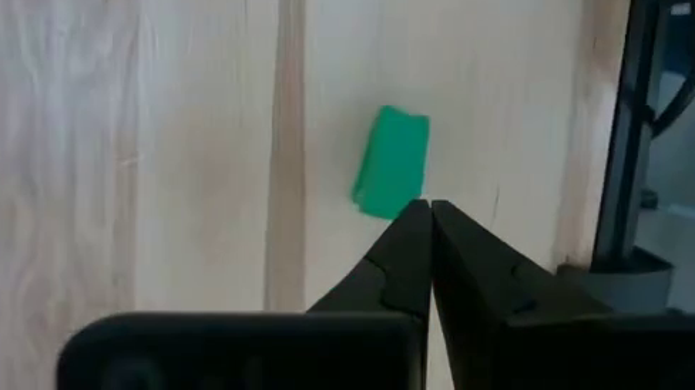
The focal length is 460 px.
How long is the small green stapler in reality? 3.8 centimetres end to end.
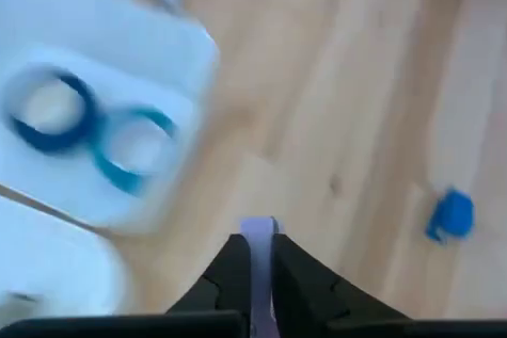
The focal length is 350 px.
How long is the small blue stapler in reality? 4.1 centimetres end to end.
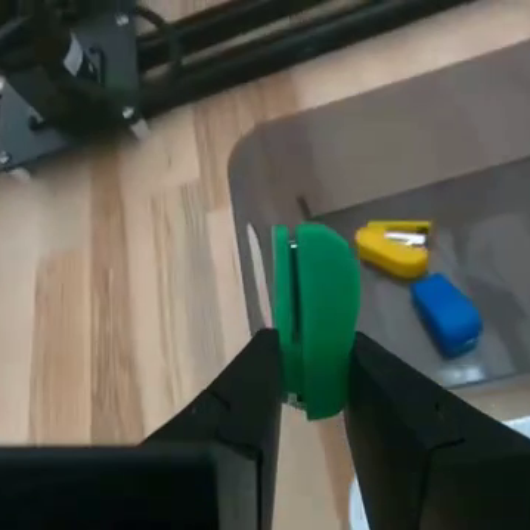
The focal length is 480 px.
How long is the blue stapler located at (445, 313) in reality? 4.1 centimetres end to end.
